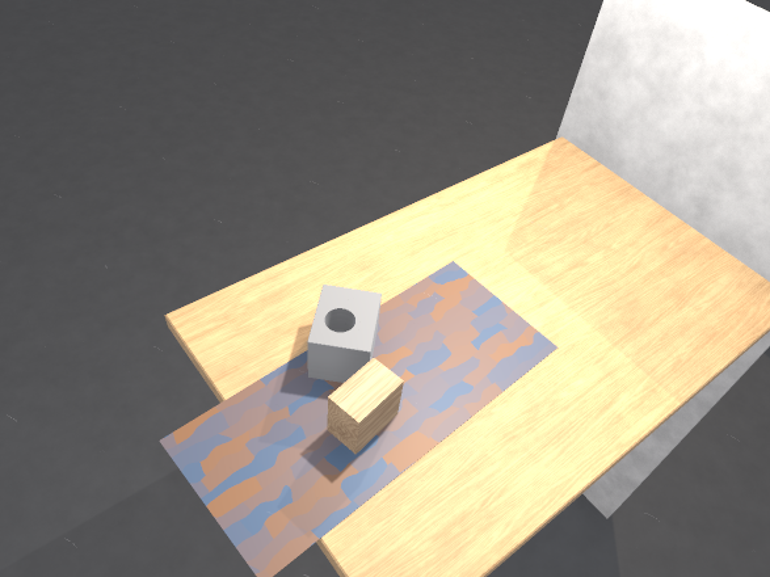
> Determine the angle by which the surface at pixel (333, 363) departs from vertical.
About 0°
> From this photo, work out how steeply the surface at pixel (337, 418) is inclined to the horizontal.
About 90°
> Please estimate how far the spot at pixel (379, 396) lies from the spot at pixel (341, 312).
About 13.3 cm
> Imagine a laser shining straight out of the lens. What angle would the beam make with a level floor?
About 48°
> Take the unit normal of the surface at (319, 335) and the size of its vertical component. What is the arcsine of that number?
About 90°
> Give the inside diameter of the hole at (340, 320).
About 3.7 cm
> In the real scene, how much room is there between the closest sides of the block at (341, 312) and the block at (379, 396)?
About 0.8 cm
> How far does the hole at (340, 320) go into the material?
About 4.2 cm
